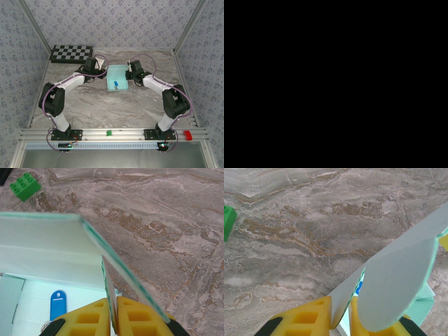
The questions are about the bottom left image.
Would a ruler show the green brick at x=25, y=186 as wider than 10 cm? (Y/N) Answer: N
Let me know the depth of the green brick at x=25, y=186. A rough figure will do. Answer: 0.26 m
